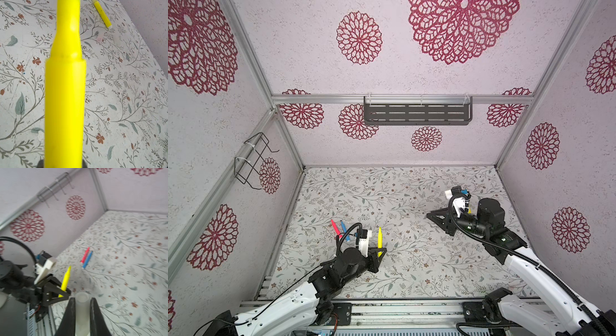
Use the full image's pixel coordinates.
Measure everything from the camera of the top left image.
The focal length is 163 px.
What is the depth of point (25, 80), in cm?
25.5
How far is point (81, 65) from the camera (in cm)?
5.7
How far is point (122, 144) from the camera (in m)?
0.31
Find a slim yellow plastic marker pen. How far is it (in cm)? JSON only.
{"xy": [63, 107], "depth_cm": 5.6}
